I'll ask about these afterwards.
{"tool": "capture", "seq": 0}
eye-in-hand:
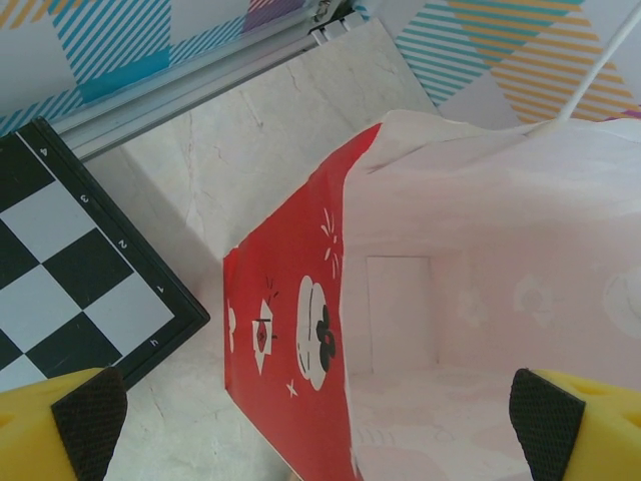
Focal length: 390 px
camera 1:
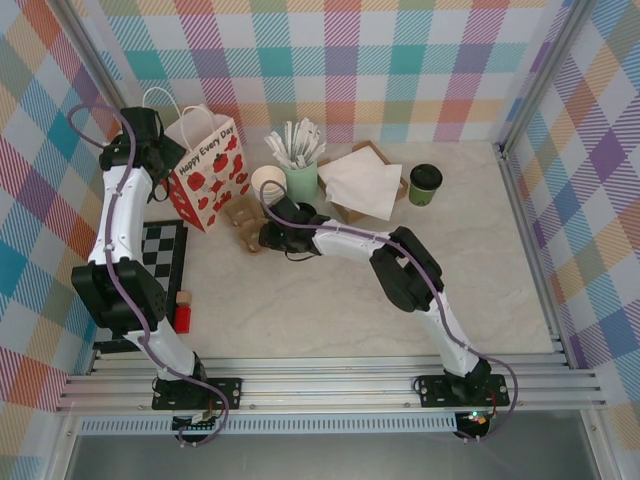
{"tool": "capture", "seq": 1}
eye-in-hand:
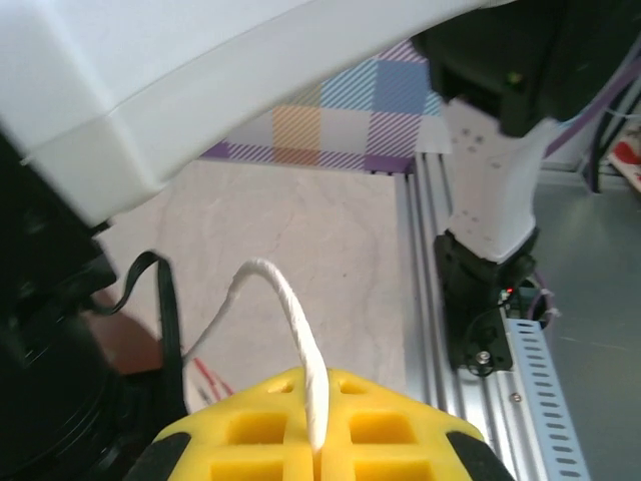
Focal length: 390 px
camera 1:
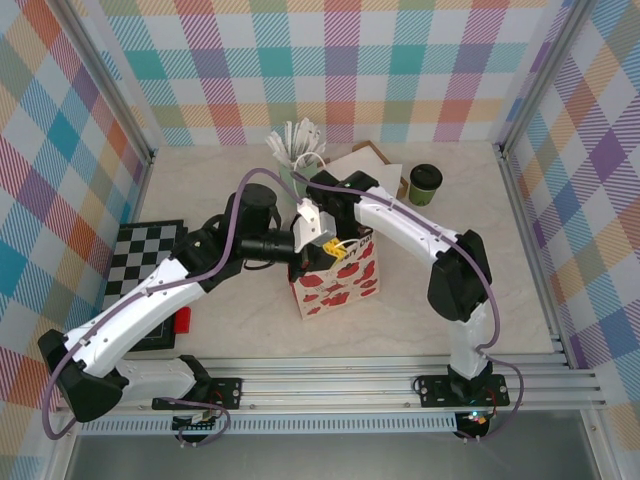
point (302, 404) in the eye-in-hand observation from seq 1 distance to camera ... 7.3 centimetres
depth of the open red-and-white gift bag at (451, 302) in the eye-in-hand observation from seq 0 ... 37.8 centimetres
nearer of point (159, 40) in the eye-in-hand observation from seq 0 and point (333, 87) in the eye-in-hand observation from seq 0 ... point (159, 40) in the eye-in-hand observation from seq 0
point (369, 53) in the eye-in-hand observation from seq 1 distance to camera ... 11.9 centimetres
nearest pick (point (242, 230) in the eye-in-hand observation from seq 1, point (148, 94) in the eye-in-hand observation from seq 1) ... point (148, 94) in the eye-in-hand observation from seq 1
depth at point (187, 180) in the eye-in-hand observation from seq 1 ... 65.2 centimetres
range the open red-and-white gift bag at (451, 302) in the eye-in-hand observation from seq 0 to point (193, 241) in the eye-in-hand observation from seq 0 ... 24.4 centimetres
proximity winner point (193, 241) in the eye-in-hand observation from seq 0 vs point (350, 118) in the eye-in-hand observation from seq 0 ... point (193, 241) in the eye-in-hand observation from seq 0
